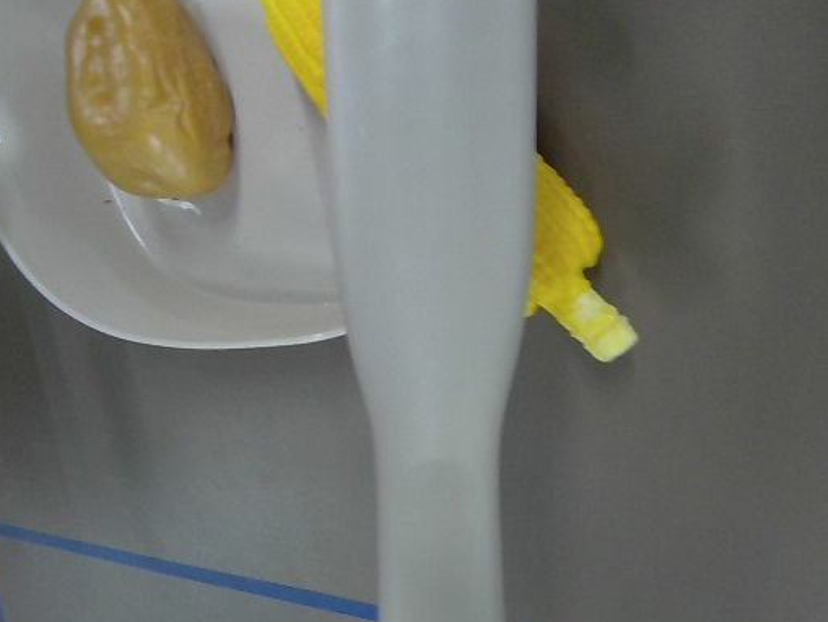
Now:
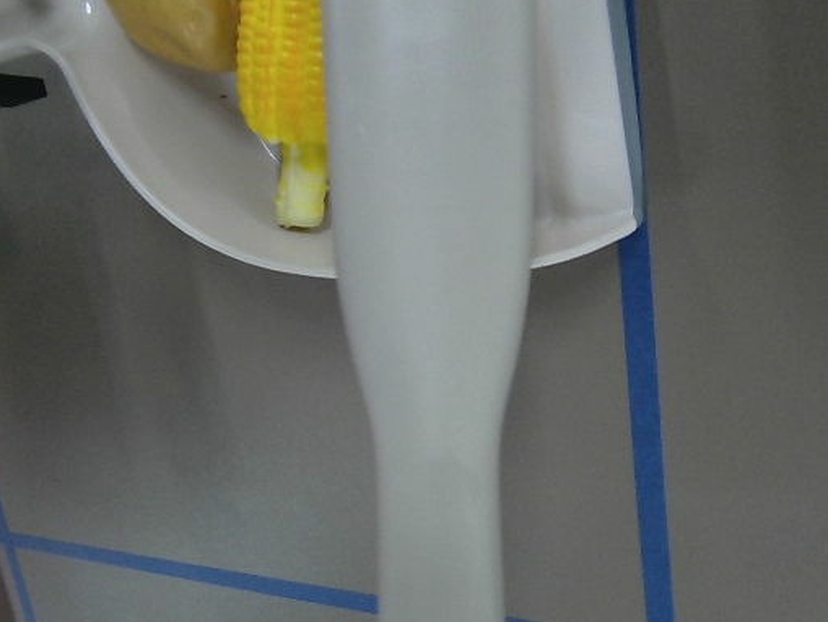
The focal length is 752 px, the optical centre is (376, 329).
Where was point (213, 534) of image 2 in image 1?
[123, 526]
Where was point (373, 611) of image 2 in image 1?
[234, 590]
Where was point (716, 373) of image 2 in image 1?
hidden
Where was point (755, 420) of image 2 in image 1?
hidden
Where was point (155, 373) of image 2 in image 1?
[78, 398]
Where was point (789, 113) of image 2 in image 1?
hidden
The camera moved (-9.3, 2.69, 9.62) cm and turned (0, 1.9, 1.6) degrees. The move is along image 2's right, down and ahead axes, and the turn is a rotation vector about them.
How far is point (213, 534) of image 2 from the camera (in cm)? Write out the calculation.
Same point in image 1: (123, 526)
Lens distortion: small
Corrected for the turn = (123, 526) rotated by (0, -1.9, -1.6) degrees = (101, 536)
Shift in x = 101 - 213 = -112 px
Pixels from centre = 101 - 376 = -275 px
Depth = (focal length · move right - pixels from centre · move ahead) / shift = (752 · (-9.3) - (-275) · 9.62) / (-112) = (-6993.6 - (-2645.5)) / (-112) = -4348.1 / (-112) = 38.8 cm
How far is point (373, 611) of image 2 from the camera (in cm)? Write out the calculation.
Same point in image 1: (234, 590)
Lens distortion: small
Corrected for the turn = (234, 590) rotated by (0, -1.9, -1.6) degrees = (215, 596)
Shift in x = 215 - 373 = -158 px
Pixels from centre = 215 - 376 = -161 px
Depth = (focal length · move right - pixels from centre · move ahead) / shift = (752 · (-9.3) - (-161) · 9.62) / (-158) = (-6993.6 - (-1548.82)) / (-158) = -5444.78 / (-158) = 34.5 cm
